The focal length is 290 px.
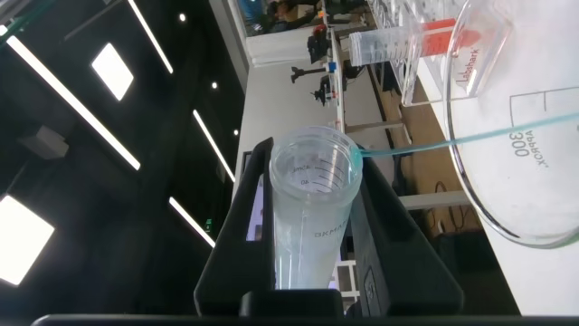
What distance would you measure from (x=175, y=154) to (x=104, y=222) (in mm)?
1440

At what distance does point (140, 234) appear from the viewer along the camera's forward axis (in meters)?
3.753

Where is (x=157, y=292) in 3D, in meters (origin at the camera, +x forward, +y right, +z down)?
(3.865, -1.683, 1.729)

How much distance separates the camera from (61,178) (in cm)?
301.4

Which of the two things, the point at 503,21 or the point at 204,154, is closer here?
the point at 503,21

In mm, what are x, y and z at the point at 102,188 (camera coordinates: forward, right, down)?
(3381, -2115, 311)

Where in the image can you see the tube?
(310,213)

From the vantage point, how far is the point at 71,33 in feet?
10.686

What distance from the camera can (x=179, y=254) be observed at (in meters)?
4.287

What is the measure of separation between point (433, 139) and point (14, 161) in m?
3.715

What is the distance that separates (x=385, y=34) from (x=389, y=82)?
2.779 meters

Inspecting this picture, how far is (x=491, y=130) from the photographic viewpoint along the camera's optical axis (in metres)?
0.279

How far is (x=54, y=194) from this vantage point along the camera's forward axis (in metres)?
2.937

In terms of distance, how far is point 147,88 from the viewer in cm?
414.6

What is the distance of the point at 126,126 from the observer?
3.773m

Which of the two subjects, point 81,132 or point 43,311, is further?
point 81,132

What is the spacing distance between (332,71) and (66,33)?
2.987 metres

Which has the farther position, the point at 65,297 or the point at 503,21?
the point at 65,297
